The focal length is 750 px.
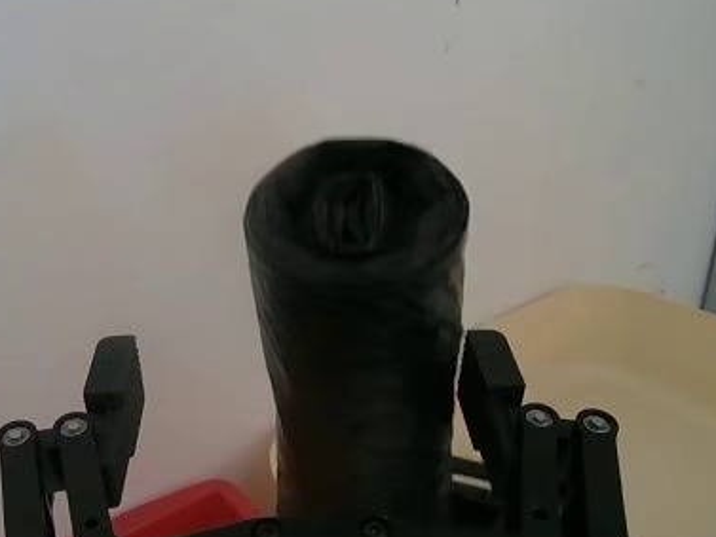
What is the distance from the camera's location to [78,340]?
334 millimetres

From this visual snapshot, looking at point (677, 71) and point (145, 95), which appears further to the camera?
point (677, 71)

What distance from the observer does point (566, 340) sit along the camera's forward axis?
2.115 ft

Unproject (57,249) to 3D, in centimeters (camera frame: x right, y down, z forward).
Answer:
(-13.1, -0.8, 31.6)

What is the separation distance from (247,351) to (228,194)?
0.092 m

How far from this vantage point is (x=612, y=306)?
2.096ft

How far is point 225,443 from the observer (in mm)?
419

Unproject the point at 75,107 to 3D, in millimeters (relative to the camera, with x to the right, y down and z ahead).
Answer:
(-119, -68, 305)

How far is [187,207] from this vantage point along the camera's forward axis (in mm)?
362

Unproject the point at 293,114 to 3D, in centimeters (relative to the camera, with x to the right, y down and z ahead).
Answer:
(-3.5, -8.1, 39.6)

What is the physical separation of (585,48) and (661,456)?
0.307 meters

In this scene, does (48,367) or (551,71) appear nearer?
(48,367)

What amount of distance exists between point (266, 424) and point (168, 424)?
0.073 metres

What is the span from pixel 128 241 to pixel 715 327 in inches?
17.83

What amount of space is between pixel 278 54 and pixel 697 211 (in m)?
0.590

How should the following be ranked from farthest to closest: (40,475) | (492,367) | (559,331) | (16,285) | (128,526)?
(559,331) > (128,526) > (16,285) > (492,367) > (40,475)

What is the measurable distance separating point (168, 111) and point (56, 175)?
61 mm

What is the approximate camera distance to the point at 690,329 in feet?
1.982

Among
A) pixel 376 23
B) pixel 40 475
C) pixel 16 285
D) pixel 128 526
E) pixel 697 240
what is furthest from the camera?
pixel 697 240

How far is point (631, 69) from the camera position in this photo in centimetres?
62.8

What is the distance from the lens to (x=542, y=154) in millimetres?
572

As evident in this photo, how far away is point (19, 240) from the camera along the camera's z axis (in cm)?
30.2

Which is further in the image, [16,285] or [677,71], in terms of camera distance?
[677,71]
